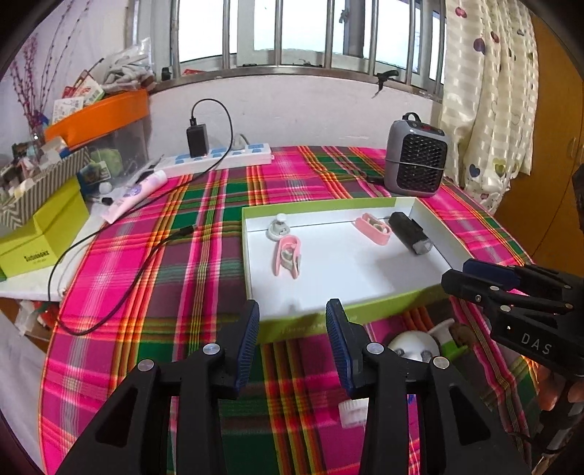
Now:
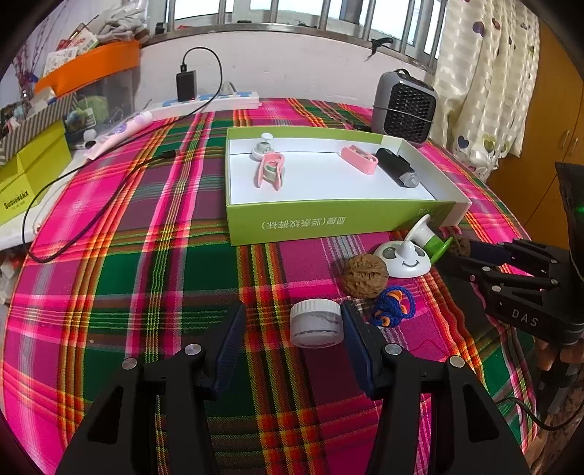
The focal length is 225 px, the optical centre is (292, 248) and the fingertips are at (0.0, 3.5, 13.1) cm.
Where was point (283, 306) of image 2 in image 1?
[303, 396]
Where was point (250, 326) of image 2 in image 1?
[275, 413]
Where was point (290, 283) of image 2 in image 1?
[308, 376]
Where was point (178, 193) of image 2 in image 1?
[200, 280]
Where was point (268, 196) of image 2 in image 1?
[287, 287]
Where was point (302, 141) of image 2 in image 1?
[316, 214]
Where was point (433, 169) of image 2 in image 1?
[445, 231]
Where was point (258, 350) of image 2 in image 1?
[282, 431]
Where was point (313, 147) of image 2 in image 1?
[327, 219]
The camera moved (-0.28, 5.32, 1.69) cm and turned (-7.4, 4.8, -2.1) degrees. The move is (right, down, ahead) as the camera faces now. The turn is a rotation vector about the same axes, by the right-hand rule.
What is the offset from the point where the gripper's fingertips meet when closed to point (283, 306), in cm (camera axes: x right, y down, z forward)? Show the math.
Same point in image 1: (303, 396)
Lens distortion: too large to triangulate
Depth ≈ 13.1 cm
Right of the camera = (x - centre x) × depth / focal length = (283 - 292) × 13.1 / 225 = -0.5 cm
Down from the camera = (y - centre y) × depth / focal length = (306 - 248) × 13.1 / 225 = 3.4 cm
Offset = (right, down, depth) - fingertips = (-0.5, 3.4, 13.1) - (0.0, 3.5, 13.1) = (-0.5, -0.1, 0.0) cm
Between the fingers? yes
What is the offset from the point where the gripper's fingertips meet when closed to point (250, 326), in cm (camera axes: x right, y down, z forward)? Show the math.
Same point in image 1: (275, 413)
Lens distortion: too large to triangulate
Depth ≈ 12.0 cm
Right of the camera ≈ -2.3 cm
Down from the camera ≈ 4.4 cm
Offset = (right, down, depth) - fingertips = (-2.3, 4.4, 12.0) - (0.0, 3.5, 13.1) = (-2.3, 0.9, -1.1) cm
Between the fingers? maybe
